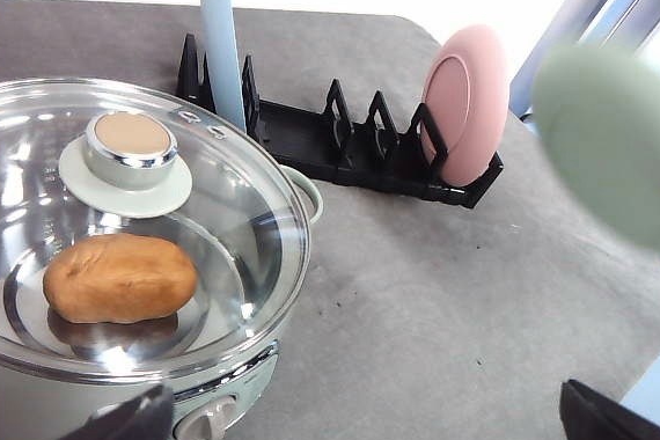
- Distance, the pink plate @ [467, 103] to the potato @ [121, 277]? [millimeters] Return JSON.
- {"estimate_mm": 453}
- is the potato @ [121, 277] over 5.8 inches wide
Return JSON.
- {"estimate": false}
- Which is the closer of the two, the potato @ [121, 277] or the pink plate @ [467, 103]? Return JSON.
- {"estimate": "potato"}
